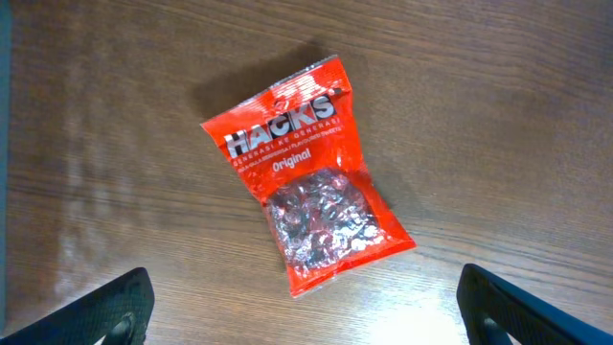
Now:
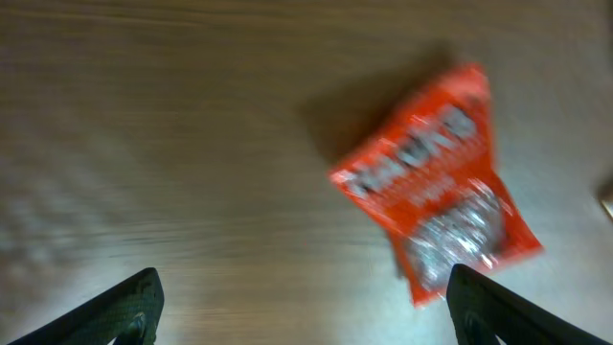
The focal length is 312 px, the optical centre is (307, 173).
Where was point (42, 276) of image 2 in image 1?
[141, 235]
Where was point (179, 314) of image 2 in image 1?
[245, 299]
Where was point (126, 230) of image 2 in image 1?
[227, 204]
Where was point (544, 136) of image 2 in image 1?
[585, 178]
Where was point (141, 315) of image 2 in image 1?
on the gripper
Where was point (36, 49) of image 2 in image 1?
[215, 48]
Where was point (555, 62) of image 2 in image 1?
[593, 119]
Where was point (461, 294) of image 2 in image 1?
on the gripper
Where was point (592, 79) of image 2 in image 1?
out of view
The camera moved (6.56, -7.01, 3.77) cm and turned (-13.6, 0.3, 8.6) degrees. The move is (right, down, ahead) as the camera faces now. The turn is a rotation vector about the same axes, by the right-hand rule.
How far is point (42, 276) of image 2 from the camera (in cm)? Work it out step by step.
Match in image 1: (141, 235)
Lens distortion: small
Without the rotation = (141, 235) rotated by (13.6, -0.3, -8.6) degrees = (149, 184)
Shift in x = 149 - 42 = 107 px
Pixels from centre = 149 - 307 = -158 px
Depth = (focal length * move right - pixels from centre * move ahead) / shift = (312 * 6.56 - (-158) * 3.77) / 107 = (2046.72 - (-595.66)) / 107 = 2642.38 / 107 = 24.7 cm
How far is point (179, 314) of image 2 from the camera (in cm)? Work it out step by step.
Match in image 1: (245, 299)
Lens distortion: small
Without the rotation = (245, 299) rotated by (13.6, -0.3, -8.6) degrees = (260, 227)
Shift in y = 227 - 314 = -87 px
Pixels from centre = 227 - 173 = 54 px
Depth = (focal length * move down - pixels from centre * move ahead) / shift = (312 * (-7.01) - 54 * 3.77) / (-87) = (-2187.12 - 203.58) / (-87) = -2390.7 / (-87) = 27.5 cm
